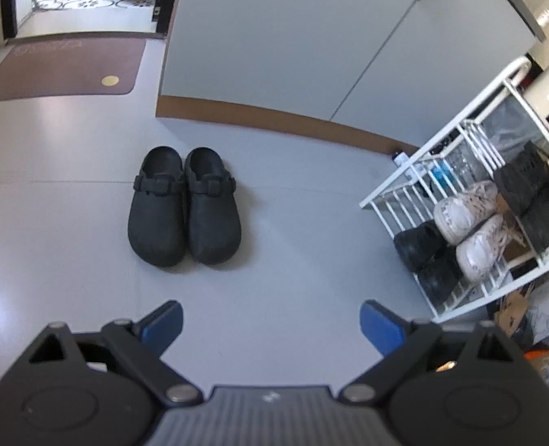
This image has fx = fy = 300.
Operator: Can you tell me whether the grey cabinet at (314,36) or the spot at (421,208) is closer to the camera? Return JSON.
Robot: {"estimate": "grey cabinet at (314,36)"}
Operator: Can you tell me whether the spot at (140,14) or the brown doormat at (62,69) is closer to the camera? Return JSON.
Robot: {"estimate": "brown doormat at (62,69)"}
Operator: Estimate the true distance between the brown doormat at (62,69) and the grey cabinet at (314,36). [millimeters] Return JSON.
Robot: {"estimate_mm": 804}
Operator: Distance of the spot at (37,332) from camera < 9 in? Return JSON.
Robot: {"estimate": false}
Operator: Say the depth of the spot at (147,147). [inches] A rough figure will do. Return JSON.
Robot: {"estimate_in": 27}
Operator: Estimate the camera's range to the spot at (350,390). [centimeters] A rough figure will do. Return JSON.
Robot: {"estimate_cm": 6}
